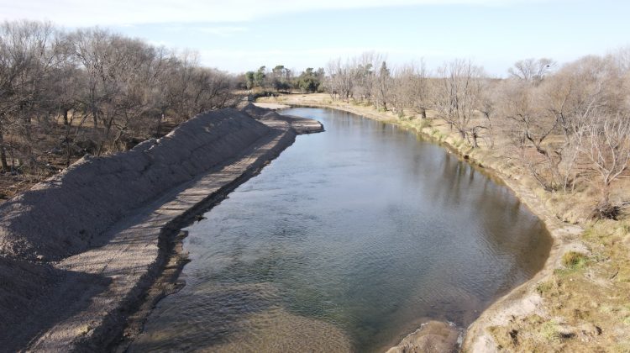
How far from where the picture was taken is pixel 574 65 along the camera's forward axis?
4619cm

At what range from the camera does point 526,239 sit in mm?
26359

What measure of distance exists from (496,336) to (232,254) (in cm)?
1456

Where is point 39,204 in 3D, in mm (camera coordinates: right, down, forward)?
(-15468, 1577, 22125)

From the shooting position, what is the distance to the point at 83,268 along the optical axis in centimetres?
1953

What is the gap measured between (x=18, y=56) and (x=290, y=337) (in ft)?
99.0

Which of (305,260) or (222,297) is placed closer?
(222,297)

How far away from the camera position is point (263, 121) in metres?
74.4

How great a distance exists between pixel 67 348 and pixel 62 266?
20.4 feet

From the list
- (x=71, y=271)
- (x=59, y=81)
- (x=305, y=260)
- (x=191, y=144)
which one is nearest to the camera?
(x=71, y=271)

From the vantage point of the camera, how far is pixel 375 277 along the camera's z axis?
21.1m

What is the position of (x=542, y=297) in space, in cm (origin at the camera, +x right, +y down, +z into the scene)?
(1043, 557, 1812)

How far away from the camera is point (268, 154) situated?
1965 inches

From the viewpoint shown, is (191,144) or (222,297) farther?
(191,144)

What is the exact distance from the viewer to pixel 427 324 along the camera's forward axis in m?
17.2

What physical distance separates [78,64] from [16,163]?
1007 inches

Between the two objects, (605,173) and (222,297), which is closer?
(222,297)

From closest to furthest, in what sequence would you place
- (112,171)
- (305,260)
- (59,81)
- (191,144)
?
(305,260) → (112,171) → (59,81) → (191,144)

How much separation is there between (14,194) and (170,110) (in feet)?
127

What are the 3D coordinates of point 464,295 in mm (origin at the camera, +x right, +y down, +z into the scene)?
(7455, 5910, 19625)

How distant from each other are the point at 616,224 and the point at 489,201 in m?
10.8

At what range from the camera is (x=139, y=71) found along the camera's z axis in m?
56.3

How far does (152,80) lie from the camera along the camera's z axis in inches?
2223
